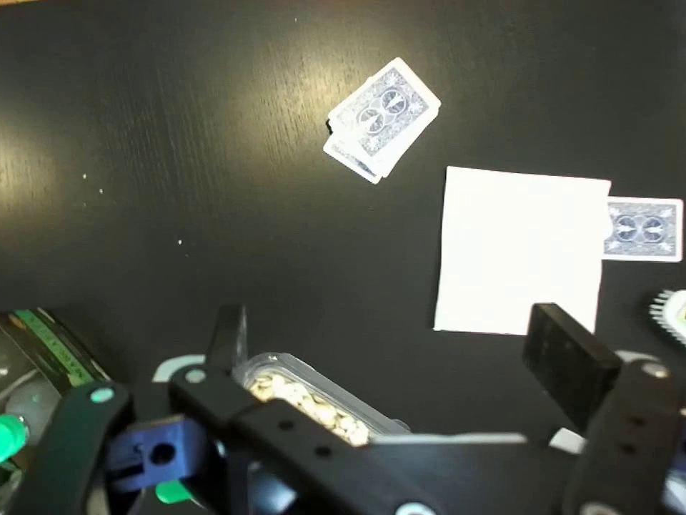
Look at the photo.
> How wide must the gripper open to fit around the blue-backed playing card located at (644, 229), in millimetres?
Approximately 77 millimetres.
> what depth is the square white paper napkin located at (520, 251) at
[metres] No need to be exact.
It's 0.52 metres away.
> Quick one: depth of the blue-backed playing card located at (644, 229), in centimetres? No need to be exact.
Around 53 centimetres.
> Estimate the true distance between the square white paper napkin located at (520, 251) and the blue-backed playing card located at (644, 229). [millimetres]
roughly 131 millimetres
